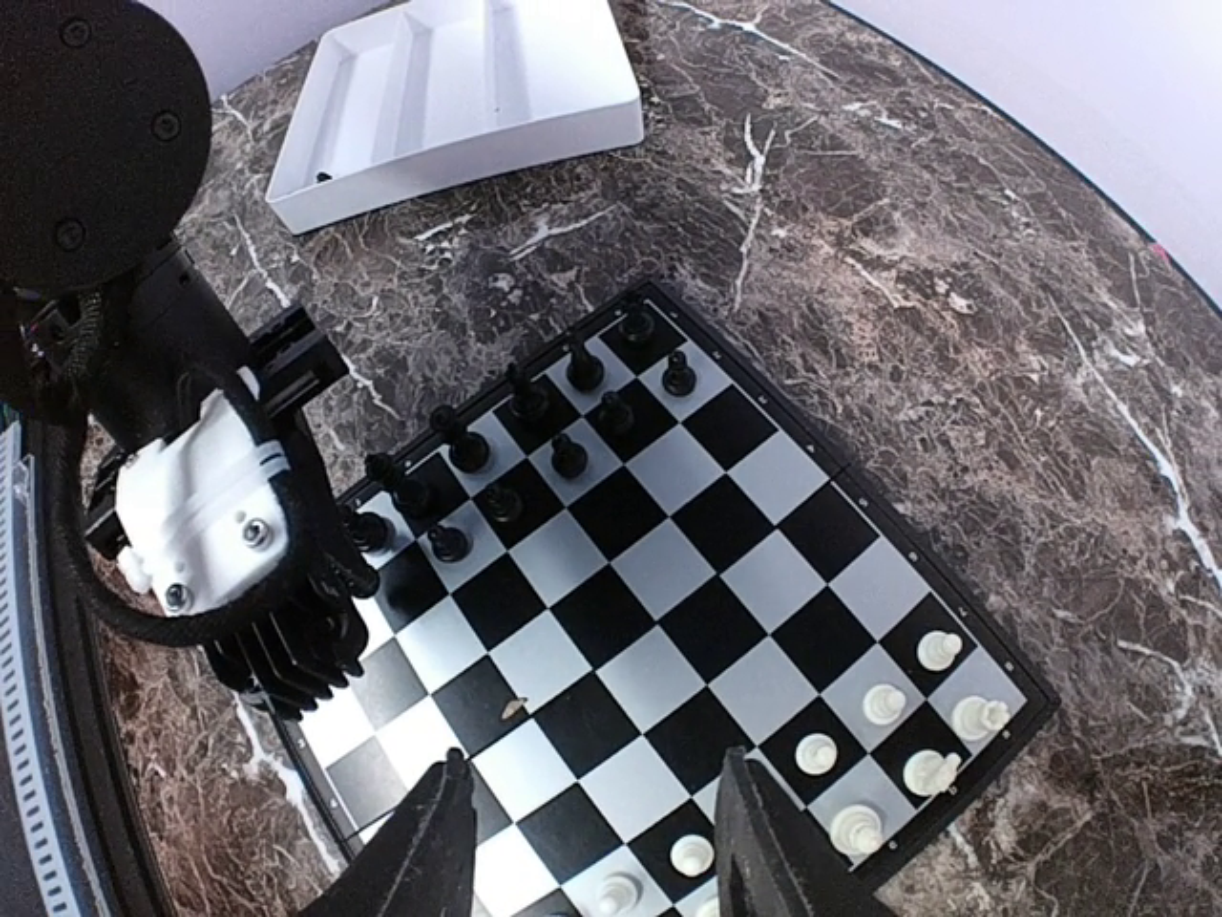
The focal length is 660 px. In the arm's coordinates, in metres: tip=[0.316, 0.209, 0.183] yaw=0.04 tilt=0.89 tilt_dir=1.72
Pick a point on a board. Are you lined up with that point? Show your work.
Board: at (684, 602)
Where the gripper would land, going straight down: (653, 766)
Gap right in the picture ~ 0.014 m
Gap up in the picture ~ 0.065 m
Picture right, in the arm's axes = (cos(yaw), sin(yaw)) = (cos(0.04), sin(0.04)) = (0.999, 0.040)
Picture up, in the arm's axes = (-sin(yaw), cos(yaw)) = (-0.040, 0.999)
Move = gap right * picture right + gap up * picture up = 0.014 * (0.999, 0.040) + 0.065 * (-0.040, 0.999) = (0.011, 0.065) m
Target = tip + move = (0.316, 0.209) + (0.011, 0.065) = (0.327, 0.274) m
Length of the move = sqrt(0.011**2 + 0.065**2) = 0.066 m
Lined up (within 0.02 m)? 0.066 >= 0.02, so no
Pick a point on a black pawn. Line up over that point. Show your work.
Black pawn: at (569, 457)
Where the gripper would land, going straight down: (653, 766)
Gap right in the picture ~ -0.032 m
Gap up in the picture ~ 0.129 m
Picture right, in the arm's axes = (cos(yaw), sin(yaw)) = (cos(0.04), sin(0.04)) = (0.999, 0.040)
Picture up, in the arm's axes = (-sin(yaw), cos(yaw)) = (-0.040, 0.999)
Move = gap right * picture right + gap up * picture up = -0.032 * (0.999, 0.040) + 0.129 * (-0.040, 0.999) = (-0.037, 0.128) m
Target = tip + move = (0.316, 0.209) + (-0.037, 0.128) = (0.279, 0.337) m
Length of the move = sqrt((-0.037)**2 + 0.128**2) = 0.133 m
Lined up before moving (within 0.02 m)? 0.133 >= 0.02, so no
